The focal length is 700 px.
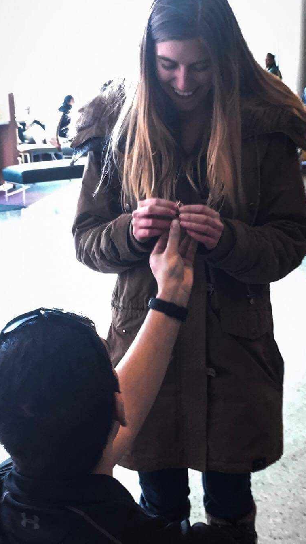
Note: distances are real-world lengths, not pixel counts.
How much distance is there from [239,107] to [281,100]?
83 mm

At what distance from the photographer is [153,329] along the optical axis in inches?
49.7

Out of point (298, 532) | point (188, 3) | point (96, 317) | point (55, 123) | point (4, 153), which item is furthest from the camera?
point (55, 123)

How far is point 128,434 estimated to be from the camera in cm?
119

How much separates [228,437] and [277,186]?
0.50 metres

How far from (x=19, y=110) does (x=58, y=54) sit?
49.0 inches

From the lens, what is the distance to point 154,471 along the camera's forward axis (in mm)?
1494

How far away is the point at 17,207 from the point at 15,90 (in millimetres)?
4879

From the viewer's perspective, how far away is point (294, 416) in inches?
112

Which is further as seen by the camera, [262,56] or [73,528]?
[262,56]

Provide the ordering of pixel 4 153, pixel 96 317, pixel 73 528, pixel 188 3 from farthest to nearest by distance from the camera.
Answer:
pixel 4 153, pixel 96 317, pixel 188 3, pixel 73 528

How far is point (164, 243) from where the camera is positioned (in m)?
1.31

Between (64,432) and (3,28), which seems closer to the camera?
(64,432)

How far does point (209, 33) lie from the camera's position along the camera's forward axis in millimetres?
1270

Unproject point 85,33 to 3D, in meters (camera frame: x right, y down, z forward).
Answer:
(-1.22, -4.28, 12.67)

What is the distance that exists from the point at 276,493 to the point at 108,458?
1.57 m

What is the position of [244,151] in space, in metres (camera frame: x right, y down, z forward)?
(0.17, -0.23, 1.34)

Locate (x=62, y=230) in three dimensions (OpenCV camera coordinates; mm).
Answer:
(-903, -413, 7046)

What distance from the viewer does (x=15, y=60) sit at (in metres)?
12.4

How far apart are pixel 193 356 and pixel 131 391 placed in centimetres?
20

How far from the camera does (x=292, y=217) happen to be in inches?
54.4

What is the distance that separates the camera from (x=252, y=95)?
1368mm

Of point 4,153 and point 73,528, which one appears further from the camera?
point 4,153
